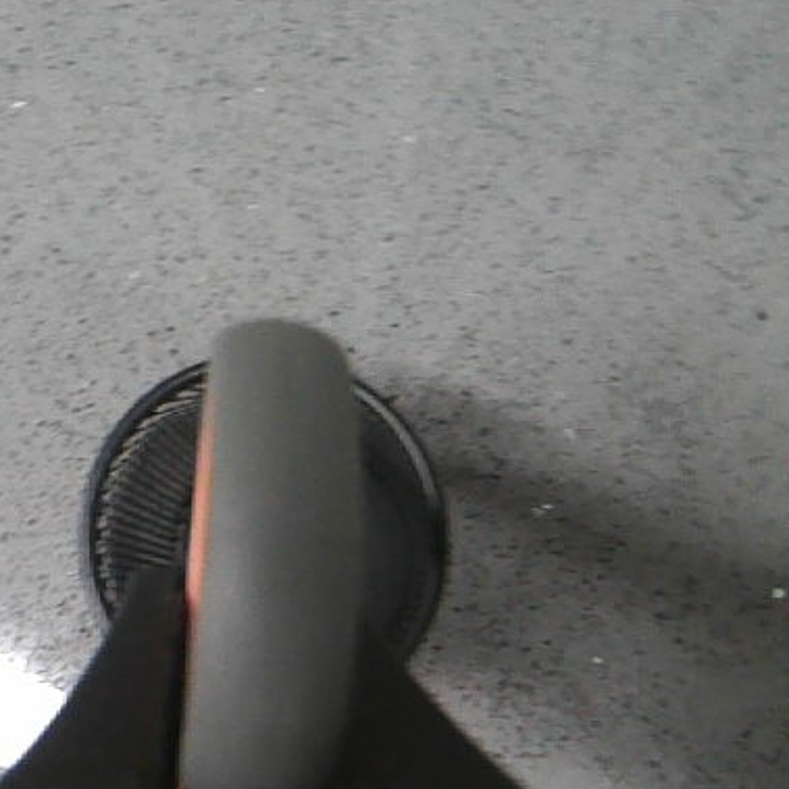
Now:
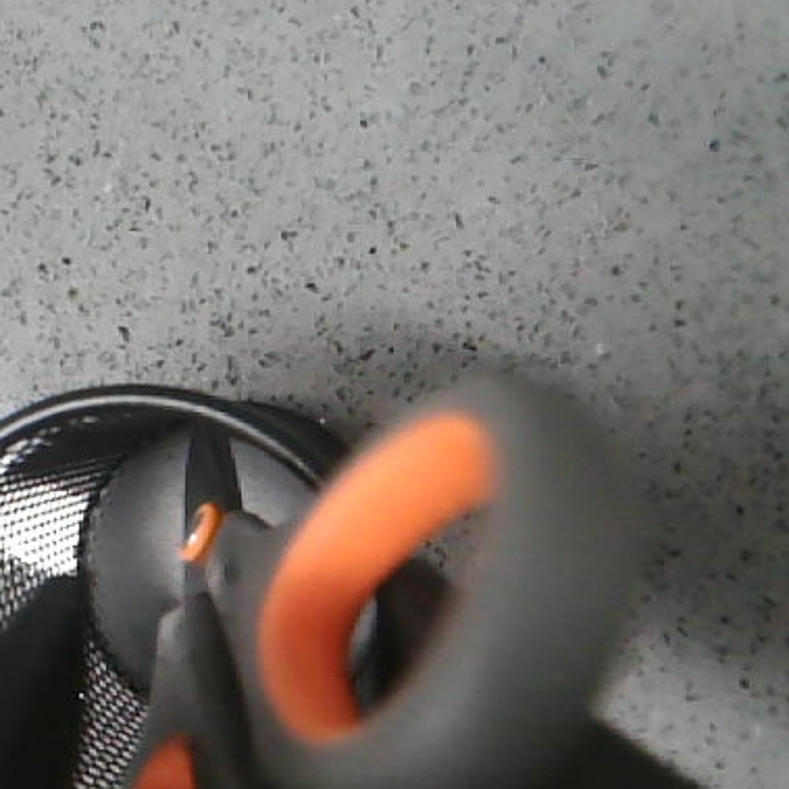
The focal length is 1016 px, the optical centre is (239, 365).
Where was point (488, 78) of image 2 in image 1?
[476, 208]
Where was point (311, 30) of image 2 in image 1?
[353, 174]
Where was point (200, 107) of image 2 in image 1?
[274, 222]
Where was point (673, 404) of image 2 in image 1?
[613, 431]
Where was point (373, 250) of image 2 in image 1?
[397, 322]
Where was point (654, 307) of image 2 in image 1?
[597, 363]
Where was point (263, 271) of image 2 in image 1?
hidden
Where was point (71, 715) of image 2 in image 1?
on the gripper
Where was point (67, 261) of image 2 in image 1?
[174, 326]
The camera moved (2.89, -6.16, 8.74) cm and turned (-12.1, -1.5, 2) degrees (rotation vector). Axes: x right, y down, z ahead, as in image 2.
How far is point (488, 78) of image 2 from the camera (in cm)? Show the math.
In image 1: (476, 208)
Lens distortion: small
With the camera's turn undone = (476, 208) rotated by (12.1, 1.5, -2) degrees = (509, -34)
Shift in y = -34 - 78 = -112 px
Pixels from centre = -34 - 365 = -399 px
Depth = (focal length * move down - pixels from centre * move ahead) / shift = (1016 * (-6.16) - (-399) * 8.74) / (-112) = (-6258.56 - (-3487.26)) / (-112) = -2771.3 / (-112) = 24.7 cm
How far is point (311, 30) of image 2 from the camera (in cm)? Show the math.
In image 1: (353, 174)
Lens distortion: small
With the camera's turn undone = (353, 174) rotated by (12.1, 1.5, -2) degrees = (377, -67)
Shift in y = -67 - 30 = -97 px
Pixels from centre = -67 - 365 = -432 px
Depth = (focal length * move down - pixels from centre * move ahead) / shift = (1016 * (-6.16) - (-432) * 8.74) / (-97) = (-6258.56 - (-3775.68)) / (-97) = -2482.88 / (-97) = 25.6 cm
